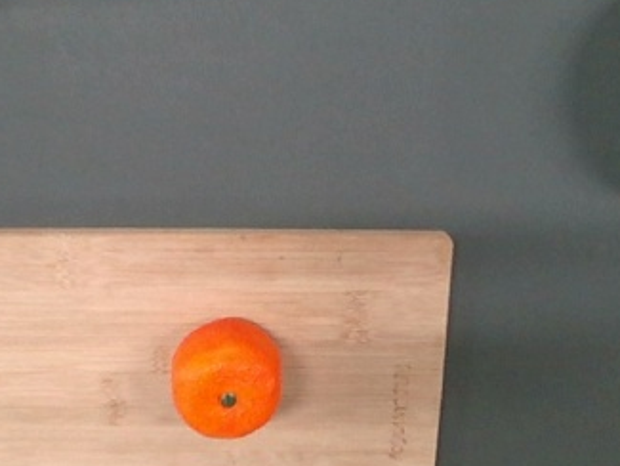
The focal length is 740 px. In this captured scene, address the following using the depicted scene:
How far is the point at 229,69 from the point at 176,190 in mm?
80

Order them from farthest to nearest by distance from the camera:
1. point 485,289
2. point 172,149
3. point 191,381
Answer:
1. point 485,289
2. point 172,149
3. point 191,381

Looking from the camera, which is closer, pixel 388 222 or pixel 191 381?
pixel 191 381

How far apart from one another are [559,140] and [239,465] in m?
0.291

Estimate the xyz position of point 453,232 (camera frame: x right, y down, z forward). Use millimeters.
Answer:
(89, 0, 472)

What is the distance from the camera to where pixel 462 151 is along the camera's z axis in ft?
1.510

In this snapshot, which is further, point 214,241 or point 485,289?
point 485,289

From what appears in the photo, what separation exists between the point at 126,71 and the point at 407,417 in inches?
11.06

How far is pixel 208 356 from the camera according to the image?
1.363 ft

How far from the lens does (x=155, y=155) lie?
448 millimetres

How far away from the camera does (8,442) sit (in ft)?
1.558

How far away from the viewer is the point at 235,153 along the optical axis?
1.479 feet

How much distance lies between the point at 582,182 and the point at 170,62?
0.262 m

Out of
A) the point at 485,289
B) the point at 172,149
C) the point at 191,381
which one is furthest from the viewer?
the point at 485,289

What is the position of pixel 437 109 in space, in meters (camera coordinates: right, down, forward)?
(0.076, -0.074, 0.453)

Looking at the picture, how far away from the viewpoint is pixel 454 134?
45.7 centimetres

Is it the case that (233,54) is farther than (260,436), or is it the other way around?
(260,436)

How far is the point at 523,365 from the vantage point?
498mm

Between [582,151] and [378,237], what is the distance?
13.6cm

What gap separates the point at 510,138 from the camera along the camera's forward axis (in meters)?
0.460

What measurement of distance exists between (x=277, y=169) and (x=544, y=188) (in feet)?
0.544

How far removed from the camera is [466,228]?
1.550ft

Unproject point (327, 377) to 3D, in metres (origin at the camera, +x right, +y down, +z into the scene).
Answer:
(0.011, 0.093, 0.475)
